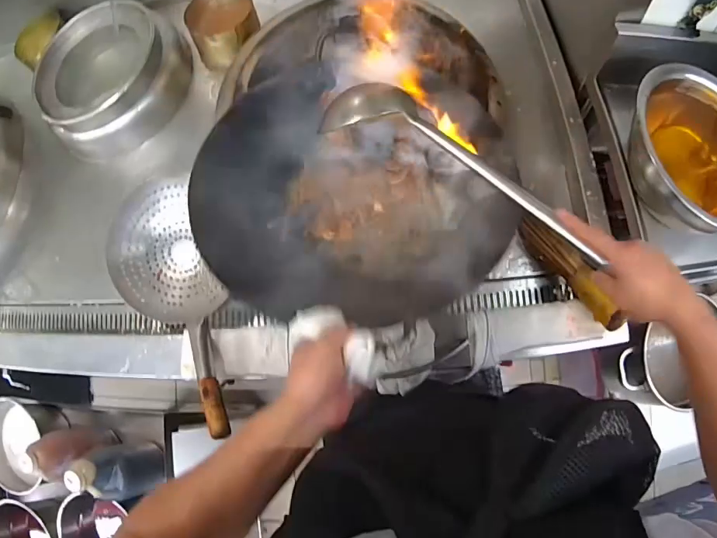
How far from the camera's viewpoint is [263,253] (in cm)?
62.6

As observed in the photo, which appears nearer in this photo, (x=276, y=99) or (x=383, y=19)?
(x=383, y=19)

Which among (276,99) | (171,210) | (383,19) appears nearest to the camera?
(383,19)

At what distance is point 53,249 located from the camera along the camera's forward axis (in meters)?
0.896

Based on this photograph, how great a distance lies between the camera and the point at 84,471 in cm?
53.7

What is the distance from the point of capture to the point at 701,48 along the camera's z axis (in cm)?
68.4

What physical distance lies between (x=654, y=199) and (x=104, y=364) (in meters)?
0.976

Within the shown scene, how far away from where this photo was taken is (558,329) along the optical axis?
0.724 meters

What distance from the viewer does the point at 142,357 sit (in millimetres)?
767

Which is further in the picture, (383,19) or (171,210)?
(171,210)

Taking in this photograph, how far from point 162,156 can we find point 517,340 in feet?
2.596

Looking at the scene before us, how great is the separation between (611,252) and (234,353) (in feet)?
1.909

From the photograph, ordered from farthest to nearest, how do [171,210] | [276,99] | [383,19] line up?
[171,210] > [276,99] > [383,19]

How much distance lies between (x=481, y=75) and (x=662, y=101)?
1.070 ft

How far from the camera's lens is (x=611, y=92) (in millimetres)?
764

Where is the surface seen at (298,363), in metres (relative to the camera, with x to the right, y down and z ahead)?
(-0.058, 0.092, 0.452)

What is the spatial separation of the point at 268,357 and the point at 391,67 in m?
0.488

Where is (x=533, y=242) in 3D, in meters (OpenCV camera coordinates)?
(0.306, -0.043, 0.792)

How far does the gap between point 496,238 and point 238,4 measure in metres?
0.732

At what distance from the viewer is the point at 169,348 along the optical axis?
76.2 cm

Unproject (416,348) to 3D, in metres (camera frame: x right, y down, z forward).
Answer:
(0.086, 0.118, 0.700)

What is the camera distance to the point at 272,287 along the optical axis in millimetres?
573
